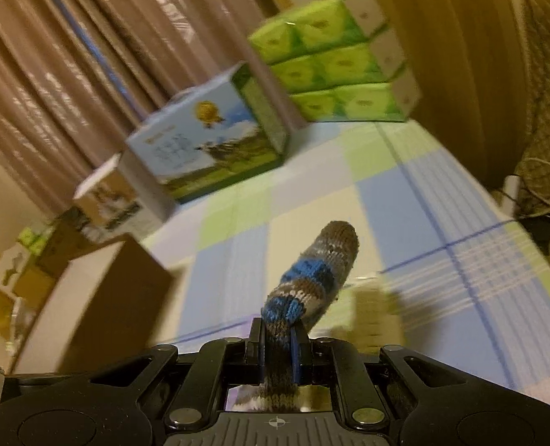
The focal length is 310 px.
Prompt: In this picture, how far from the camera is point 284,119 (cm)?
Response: In this image, the depth of point 284,119 is roughly 67.6 centimeters.

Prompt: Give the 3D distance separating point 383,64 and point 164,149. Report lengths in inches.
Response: Point 383,64 and point 164,149 are 17.7 inches apart.

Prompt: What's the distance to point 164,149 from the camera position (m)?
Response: From the lens, point 164,149 is about 0.607 meters away.

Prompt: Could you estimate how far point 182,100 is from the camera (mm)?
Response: From the lens, point 182,100 is about 557 millimeters away.

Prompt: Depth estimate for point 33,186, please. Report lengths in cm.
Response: The z-distance from the camera to point 33,186 is 157.6 centimeters.

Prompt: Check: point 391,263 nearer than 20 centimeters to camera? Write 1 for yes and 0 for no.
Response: 0

